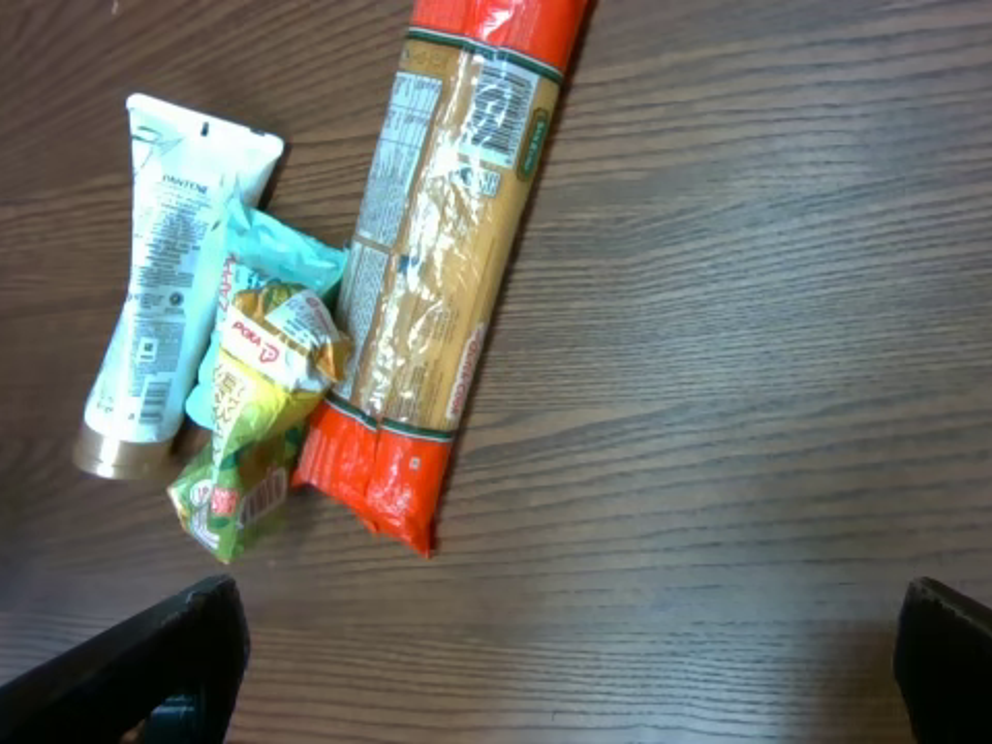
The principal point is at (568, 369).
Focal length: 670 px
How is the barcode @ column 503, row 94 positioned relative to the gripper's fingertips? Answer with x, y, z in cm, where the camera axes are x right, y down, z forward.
(-2.9, -15.9, 20.7)
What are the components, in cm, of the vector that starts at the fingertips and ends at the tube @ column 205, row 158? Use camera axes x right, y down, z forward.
(-19.3, -14.7, 25.9)
